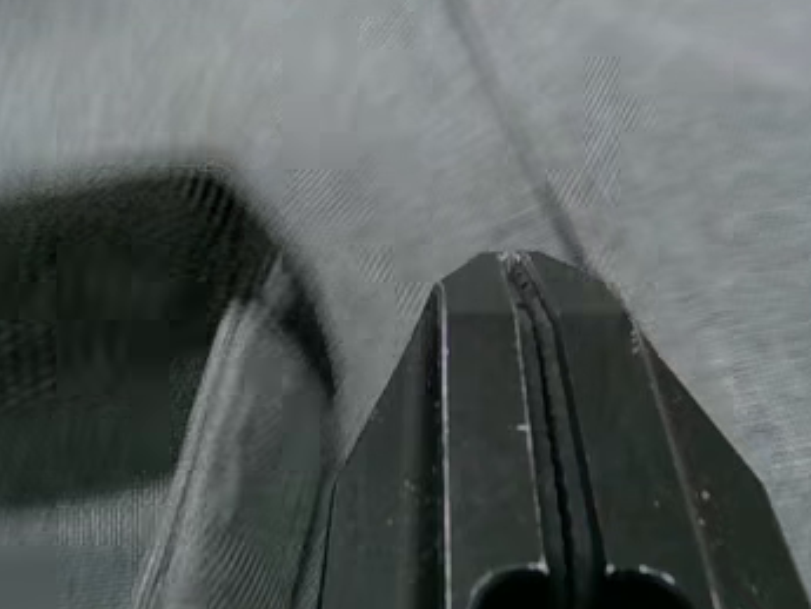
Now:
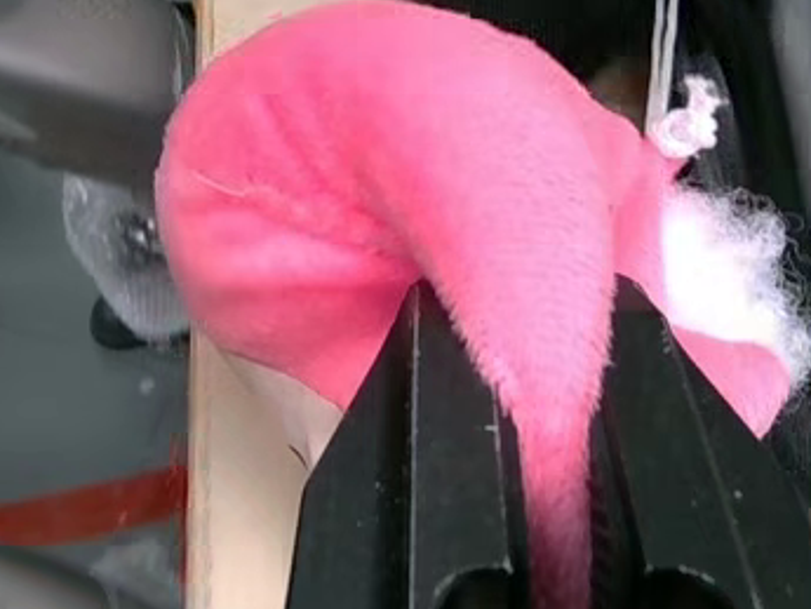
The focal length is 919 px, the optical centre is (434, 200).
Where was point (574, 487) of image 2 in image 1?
moved
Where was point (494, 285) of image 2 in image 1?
moved
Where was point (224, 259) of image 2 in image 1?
out of view
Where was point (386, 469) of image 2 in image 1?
on the gripper
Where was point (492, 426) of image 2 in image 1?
on the gripper
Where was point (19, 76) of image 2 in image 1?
out of view
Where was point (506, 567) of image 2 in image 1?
on the gripper
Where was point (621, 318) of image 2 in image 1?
on the gripper
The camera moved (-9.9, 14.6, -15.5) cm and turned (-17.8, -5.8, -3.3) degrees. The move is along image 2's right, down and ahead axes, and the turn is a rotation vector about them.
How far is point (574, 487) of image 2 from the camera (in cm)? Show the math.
Same point in image 1: it moved, so can't triangulate
Estimated depth: about 6.7 cm
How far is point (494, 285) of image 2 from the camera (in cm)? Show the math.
Same point in image 1: it moved, so can't triangulate
Estimated depth: about 7.4 cm
